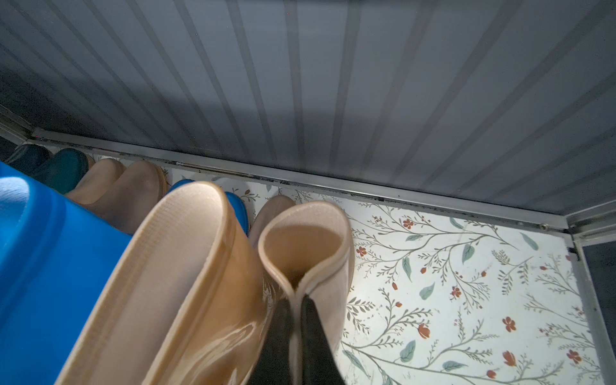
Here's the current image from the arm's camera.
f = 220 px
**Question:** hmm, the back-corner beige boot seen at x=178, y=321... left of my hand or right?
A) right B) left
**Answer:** B

